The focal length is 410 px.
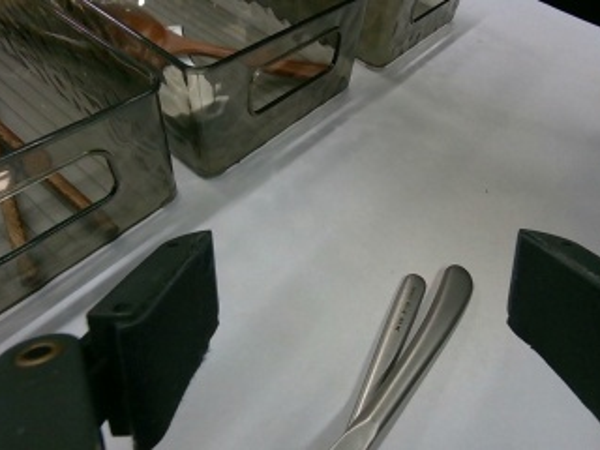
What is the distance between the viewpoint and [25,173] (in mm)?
159

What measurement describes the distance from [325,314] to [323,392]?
0.04m

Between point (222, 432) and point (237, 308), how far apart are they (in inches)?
2.22

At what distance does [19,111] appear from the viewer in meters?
0.27

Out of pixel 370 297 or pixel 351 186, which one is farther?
pixel 351 186

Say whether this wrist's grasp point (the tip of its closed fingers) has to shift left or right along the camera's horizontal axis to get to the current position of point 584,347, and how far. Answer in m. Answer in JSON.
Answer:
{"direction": "right", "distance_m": 0.036}

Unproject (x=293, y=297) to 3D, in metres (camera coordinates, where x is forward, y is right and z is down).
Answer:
(0.213, -0.003, 0.038)

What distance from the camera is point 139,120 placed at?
0.606 feet

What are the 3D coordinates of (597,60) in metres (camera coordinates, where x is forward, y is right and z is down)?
(0.403, 0.313, -0.173)

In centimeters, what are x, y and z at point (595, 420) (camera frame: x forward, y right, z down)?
(18.7, 14.5, 9.6)

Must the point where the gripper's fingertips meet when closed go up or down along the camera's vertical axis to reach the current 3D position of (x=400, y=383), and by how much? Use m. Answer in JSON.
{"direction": "down", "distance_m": 0.068}

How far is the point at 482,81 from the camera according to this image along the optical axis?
1.159ft

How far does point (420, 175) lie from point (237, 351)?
0.17 metres

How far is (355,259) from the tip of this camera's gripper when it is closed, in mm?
119

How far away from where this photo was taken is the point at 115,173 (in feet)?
0.63

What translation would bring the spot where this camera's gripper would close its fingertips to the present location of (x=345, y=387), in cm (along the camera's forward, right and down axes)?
(7.5, 0.3, 6.8)

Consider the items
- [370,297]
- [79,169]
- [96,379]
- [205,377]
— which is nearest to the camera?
[96,379]

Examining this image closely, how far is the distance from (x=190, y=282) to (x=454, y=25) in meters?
0.43

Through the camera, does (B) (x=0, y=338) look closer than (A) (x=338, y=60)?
Yes

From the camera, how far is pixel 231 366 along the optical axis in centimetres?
18.9

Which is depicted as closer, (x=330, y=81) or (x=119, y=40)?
(x=119, y=40)

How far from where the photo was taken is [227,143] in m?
0.24

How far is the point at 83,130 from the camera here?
16.6cm

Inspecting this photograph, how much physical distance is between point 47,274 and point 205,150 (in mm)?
99

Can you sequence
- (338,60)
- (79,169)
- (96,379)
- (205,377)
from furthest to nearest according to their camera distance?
(338,60) → (79,169) → (205,377) → (96,379)

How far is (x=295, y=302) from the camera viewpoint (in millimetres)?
211
